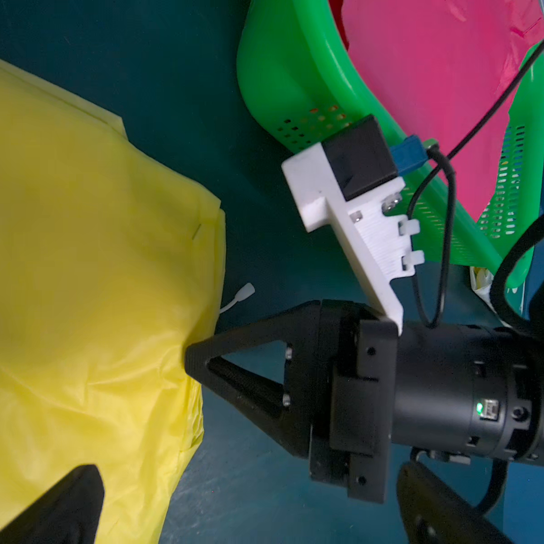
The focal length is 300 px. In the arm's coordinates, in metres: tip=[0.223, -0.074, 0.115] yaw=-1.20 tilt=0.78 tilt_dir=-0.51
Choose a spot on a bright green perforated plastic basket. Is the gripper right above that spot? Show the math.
Bright green perforated plastic basket: pixel (307, 95)
Going straight down, the gripper lands at: (155, 380)
Error right in the image ~ 0.068 m
Error up in the image ~ 0.146 m
Image right, in the arm's axes = (cos(yaw), sin(yaw)) = (cos(-1.20), sin(-1.20)) = (0.362, -0.932)
Image up, in the arm's axes = (-sin(yaw), cos(yaw)) = (0.932, 0.362)
Move = error right * image right + error up * image up = 0.068 * (0.362, -0.932) + 0.146 * (0.932, 0.362) = (0.161, -0.011) m
Goal = tip + move = (0.223, -0.074) + (0.161, -0.011) = (0.384, -0.085) m
Length of the move = sqrt(0.161**2 + (-0.011)**2) = 0.161 m
Lined up (within 0.02 m)? 0.161 >= 0.02, so no
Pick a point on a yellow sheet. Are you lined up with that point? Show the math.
Yellow sheet: pixel (23, 255)
Going straight down, the gripper lands at: (155, 380)
Error right in the image ~ -0.057 m
Error up in the image ~ 0.062 m
Image right, in the arm's axes = (cos(yaw), sin(yaw)) = (cos(-1.20), sin(-1.20)) = (0.362, -0.932)
Image up, in the arm's axes = (-sin(yaw), cos(yaw)) = (0.932, 0.362)
Move = error right * image right + error up * image up = -0.057 * (0.362, -0.932) + 0.062 * (0.932, 0.362) = (0.037, 0.076) m
Goal = tip + move = (0.223, -0.074) + (0.037, 0.076) = (0.260, 0.002) m
Length of the move = sqrt(0.037**2 + 0.076**2) = 0.085 m
Lined up (within 0.02 m)? 0.085 >= 0.02, so no
